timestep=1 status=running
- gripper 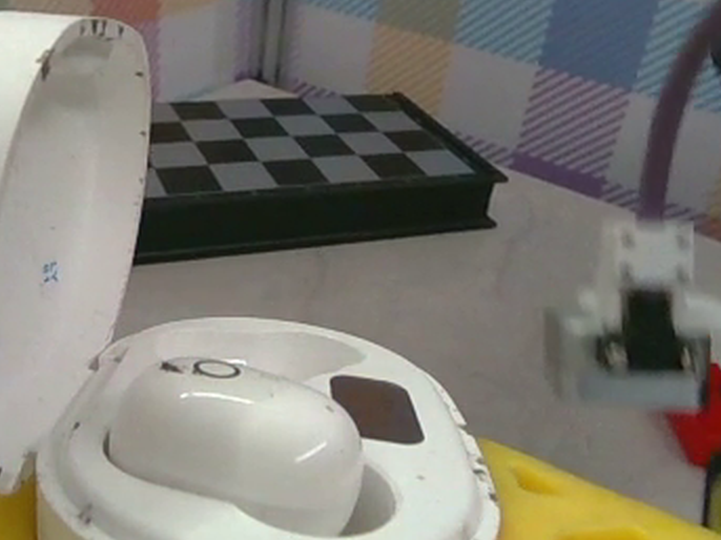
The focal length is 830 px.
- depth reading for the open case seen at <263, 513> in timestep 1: 60 millimetres
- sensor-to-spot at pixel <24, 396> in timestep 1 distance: 75 millimetres
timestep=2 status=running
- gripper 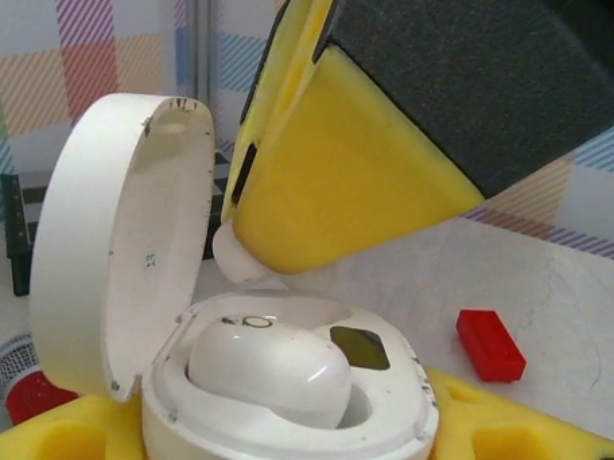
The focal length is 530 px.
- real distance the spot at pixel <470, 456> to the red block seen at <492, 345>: 392 millimetres
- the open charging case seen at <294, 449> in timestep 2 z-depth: 54 millimetres
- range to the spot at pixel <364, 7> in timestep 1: 850 millimetres
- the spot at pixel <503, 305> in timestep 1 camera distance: 562 millimetres
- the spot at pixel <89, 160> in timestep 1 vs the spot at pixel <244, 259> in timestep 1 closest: the spot at pixel <89, 160> in timestep 1
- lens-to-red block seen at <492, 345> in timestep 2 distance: 428 millimetres
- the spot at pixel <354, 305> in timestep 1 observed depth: 537 millimetres
